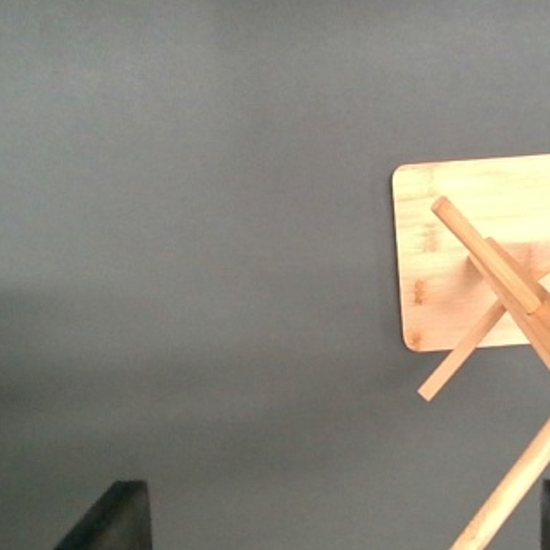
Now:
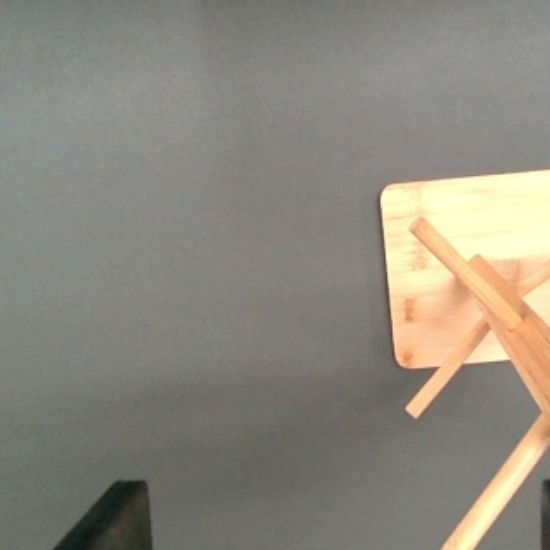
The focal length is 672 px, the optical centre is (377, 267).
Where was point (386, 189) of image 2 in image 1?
[398, 169]
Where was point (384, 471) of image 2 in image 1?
[390, 453]
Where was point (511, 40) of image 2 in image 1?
[528, 20]
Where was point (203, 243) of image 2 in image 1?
[211, 221]
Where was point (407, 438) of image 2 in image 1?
[417, 422]
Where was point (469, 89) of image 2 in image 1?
[484, 69]
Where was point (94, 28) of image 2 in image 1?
out of view
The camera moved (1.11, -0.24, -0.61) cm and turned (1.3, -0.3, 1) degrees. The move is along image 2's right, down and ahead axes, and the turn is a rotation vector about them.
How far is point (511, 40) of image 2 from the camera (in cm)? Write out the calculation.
In image 1: (528, 20)
Lens distortion: small
Without the rotation = (528, 20) rotated by (-1.3, 0.3, -1) degrees = (526, 34)
Disparity in x = 526 − 511 = 15 px
Pixels from centre = 526 − 377 = 149 px
Depth = (focal length × move right − pixels from centre × move ahead) / disparity = (672 × 1.11 − 149 × (-0.61)) / 15 = (745.92 − (-90.89)) / 15 = 836.81 / 15 = 55.8 cm
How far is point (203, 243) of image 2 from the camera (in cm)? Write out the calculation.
In image 1: (211, 221)
Lens distortion: small
Without the rotation = (211, 221) rotated by (-1.3, 0.3, -1) degrees = (214, 239)
Disparity in x = 214 − 203 = 11 px
Pixels from centre = 214 − 377 = -163 px
Depth = (focal length × move right − pixels from centre × move ahead) / disparity = (672 × 1.11 − (-163) × (-0.61)) / 11 = (745.92 − 99.43) / 11 = 646.49 / 11 = 58.8 cm
